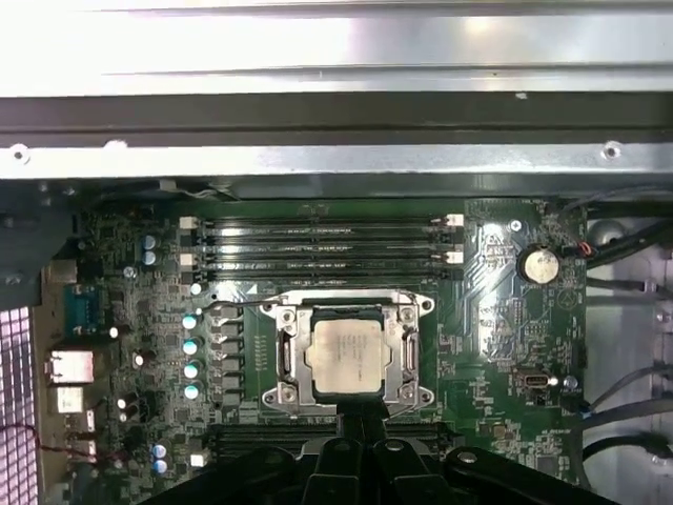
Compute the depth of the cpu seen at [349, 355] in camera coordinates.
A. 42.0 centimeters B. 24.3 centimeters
B. 24.3 centimeters
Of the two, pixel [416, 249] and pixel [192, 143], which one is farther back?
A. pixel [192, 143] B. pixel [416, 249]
B. pixel [416, 249]
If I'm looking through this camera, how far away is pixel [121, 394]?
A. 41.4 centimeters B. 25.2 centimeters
B. 25.2 centimeters
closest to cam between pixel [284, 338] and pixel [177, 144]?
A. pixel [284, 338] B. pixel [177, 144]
B. pixel [177, 144]
